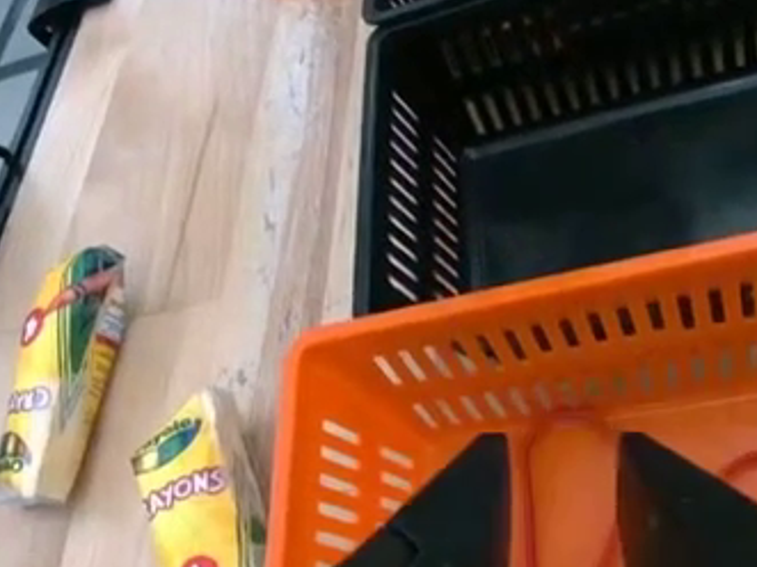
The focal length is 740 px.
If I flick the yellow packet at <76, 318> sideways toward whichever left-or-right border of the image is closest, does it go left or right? Left
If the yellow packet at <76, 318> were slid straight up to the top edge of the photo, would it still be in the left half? Yes
